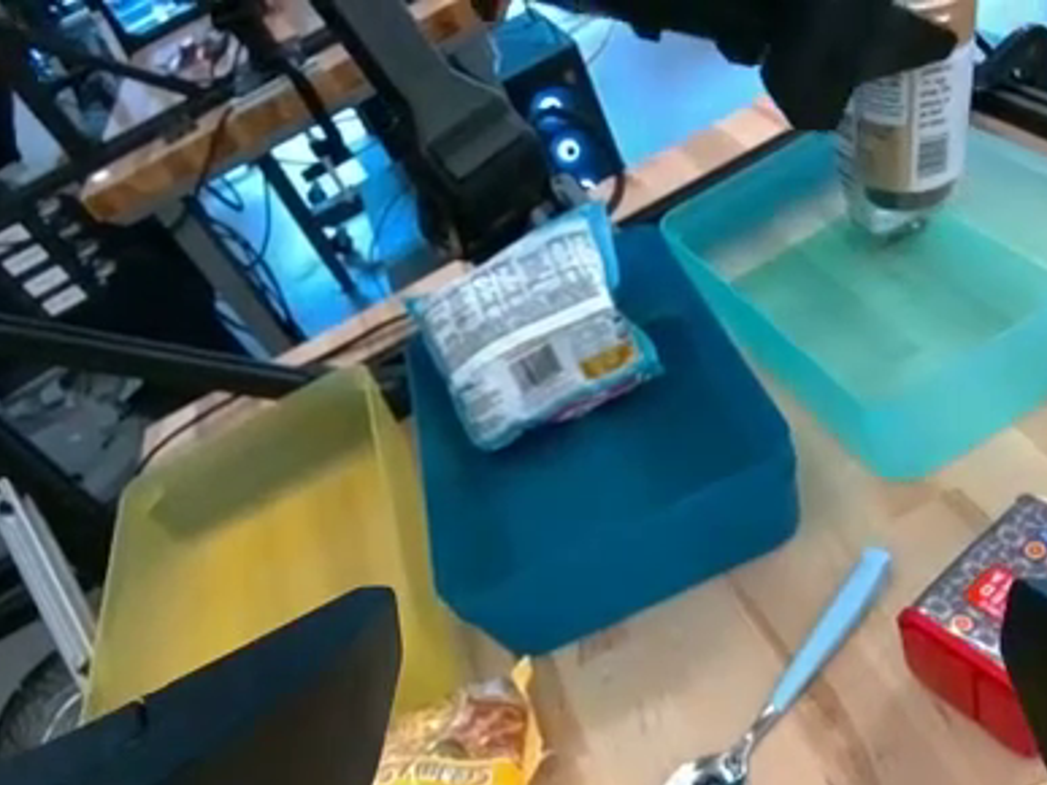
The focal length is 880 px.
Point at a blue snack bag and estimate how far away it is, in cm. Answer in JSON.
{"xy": [539, 350], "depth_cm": 54.2}
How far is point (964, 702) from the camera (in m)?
0.35
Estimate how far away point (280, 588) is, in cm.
56.7
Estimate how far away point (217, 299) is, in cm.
167.1
